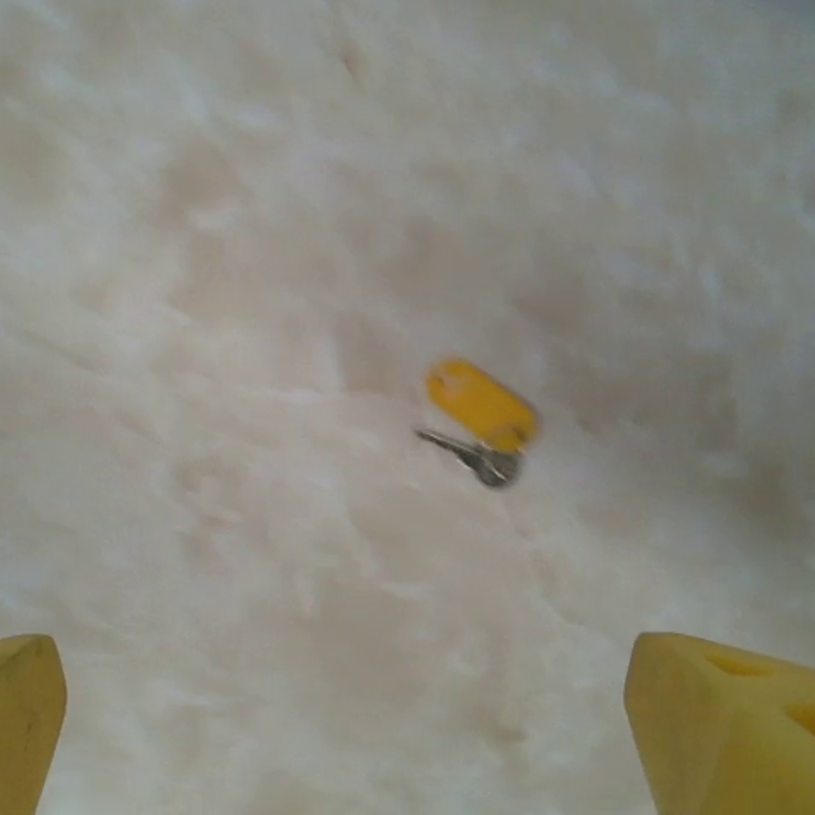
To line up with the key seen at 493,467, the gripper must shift right.
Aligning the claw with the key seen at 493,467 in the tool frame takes 6 centimetres to the right and 6 centimetres down.
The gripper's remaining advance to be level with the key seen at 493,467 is 16 centimetres.
